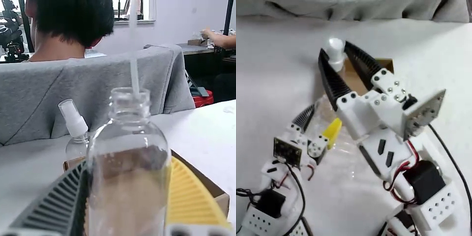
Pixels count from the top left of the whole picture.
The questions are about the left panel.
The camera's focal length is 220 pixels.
Q: Which is closer to where the photo was taken from, point <184, 87> or point <63, 112>?
(A) point <63, 112>
(B) point <184, 87>
A: (A) point <63, 112>
Q: Work out how far point <0, 142> is from the camera's viewpoint.
(A) 42 centimeters
(B) 69 centimeters
A: (A) 42 centimeters
Q: For this image, is the camera closer to point <146, 8> or not, when compared with point <59, 142>?
(A) Yes
(B) No
A: (B) No
Q: Give the 3D distance separating point <63, 112> and point <184, 87>.
(A) 8 centimeters
(B) 35 centimeters
(C) 4 centimeters
(D) 17 centimeters
A: (B) 35 centimeters
Q: Is point <66, 74> further back in the scene than point <161, 28>?
(A) No
(B) Yes
A: (A) No
Q: Straight-line distance, point <59, 142> to point <66, 74>?
(A) 11 centimeters
(B) 7 centimeters
(C) 18 centimeters
(D) 31 centimeters
A: (C) 18 centimeters
